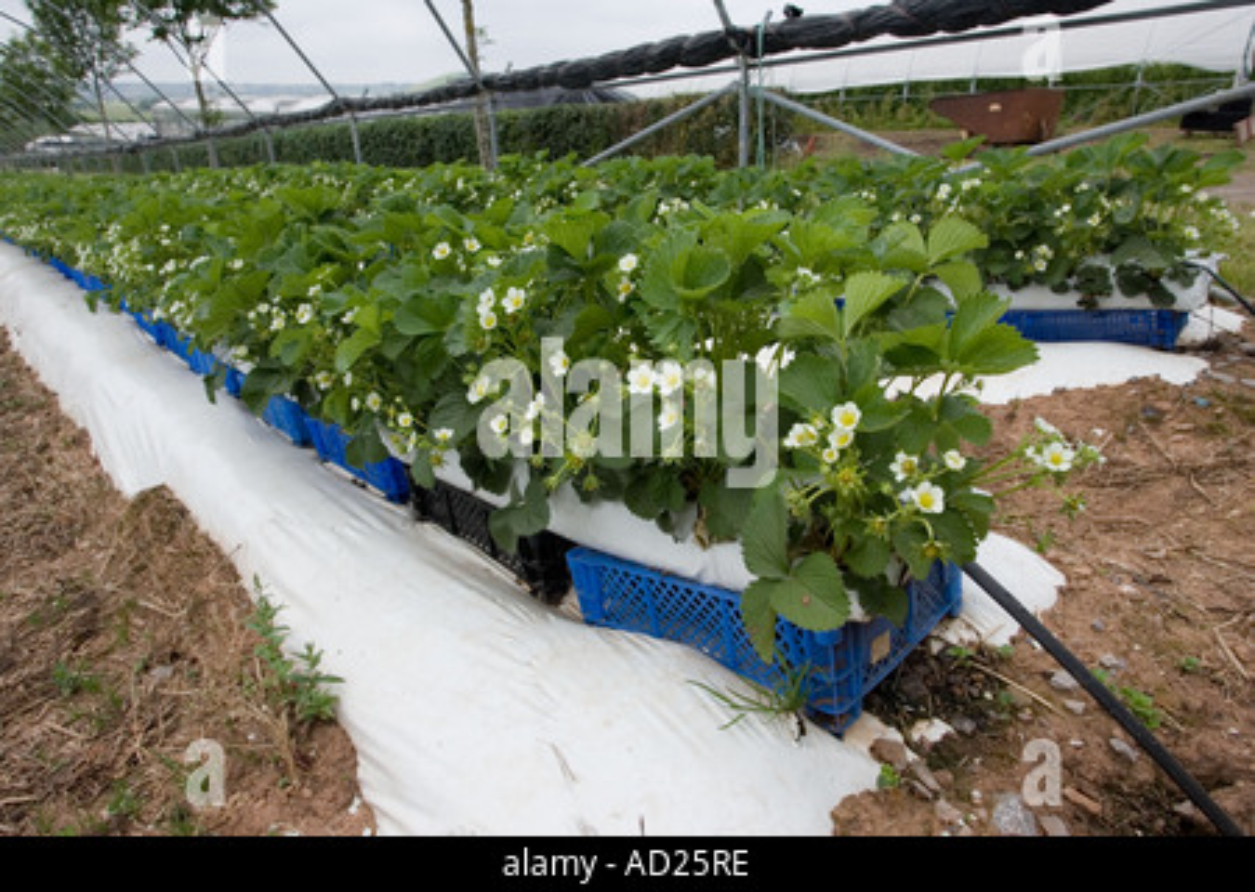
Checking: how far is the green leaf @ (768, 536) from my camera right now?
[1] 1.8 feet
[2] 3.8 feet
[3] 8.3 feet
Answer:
2
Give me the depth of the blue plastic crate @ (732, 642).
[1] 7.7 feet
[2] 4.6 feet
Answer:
2
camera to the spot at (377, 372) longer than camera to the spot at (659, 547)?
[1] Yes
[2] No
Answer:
1
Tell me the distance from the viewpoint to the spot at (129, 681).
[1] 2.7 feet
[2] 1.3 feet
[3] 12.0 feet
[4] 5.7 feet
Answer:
4
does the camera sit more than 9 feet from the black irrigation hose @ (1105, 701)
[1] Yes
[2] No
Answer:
2
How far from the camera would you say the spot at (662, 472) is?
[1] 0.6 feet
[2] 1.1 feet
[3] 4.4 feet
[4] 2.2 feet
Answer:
3
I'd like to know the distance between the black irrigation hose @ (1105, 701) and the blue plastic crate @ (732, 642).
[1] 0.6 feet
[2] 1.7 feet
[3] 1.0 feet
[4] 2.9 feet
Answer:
2
